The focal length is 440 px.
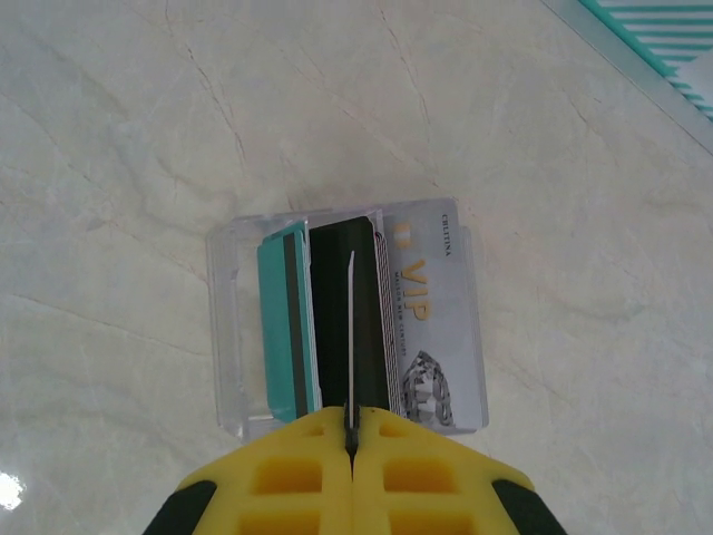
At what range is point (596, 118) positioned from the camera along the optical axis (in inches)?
11.09

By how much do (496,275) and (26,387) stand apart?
0.26 meters

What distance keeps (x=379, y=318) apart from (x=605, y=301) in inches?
6.76

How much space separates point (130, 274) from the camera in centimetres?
23.1

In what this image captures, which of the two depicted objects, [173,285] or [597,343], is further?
[597,343]

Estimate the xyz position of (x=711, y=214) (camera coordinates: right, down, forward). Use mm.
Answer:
(241, -36, 289)

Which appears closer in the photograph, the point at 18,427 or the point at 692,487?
the point at 18,427

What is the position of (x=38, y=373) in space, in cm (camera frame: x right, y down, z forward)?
(-15.9, 5.3, 22.1)

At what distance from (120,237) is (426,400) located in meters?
0.18

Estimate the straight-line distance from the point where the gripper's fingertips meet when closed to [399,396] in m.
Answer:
0.10

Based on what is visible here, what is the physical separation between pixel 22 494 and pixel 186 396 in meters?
0.09

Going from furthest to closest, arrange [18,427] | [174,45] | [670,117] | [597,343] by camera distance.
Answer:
[670,117] → [597,343] → [174,45] → [18,427]

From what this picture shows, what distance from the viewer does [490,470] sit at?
6.4 centimetres

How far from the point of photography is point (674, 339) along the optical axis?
27.7 cm

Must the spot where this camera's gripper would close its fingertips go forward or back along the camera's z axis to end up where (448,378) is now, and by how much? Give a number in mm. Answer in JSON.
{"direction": "forward", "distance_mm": 95}

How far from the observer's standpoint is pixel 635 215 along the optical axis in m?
0.28

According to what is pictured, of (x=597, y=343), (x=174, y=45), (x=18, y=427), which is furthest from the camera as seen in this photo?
(x=597, y=343)

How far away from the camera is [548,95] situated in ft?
0.91

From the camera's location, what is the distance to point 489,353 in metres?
0.26

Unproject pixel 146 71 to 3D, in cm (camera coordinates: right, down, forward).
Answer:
(-11.3, -11.0, 24.1)

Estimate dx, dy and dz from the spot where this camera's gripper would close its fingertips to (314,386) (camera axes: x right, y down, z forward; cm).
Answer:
(-1.6, 1.5, 9.4)

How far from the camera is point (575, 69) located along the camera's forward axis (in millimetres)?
282

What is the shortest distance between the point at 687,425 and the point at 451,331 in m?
0.20

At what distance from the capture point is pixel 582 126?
0.917ft

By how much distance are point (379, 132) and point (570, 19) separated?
0.514ft

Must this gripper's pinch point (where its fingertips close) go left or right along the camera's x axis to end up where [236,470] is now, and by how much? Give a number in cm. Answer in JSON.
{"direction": "left", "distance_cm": 1.8}

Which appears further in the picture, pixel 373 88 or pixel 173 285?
pixel 373 88
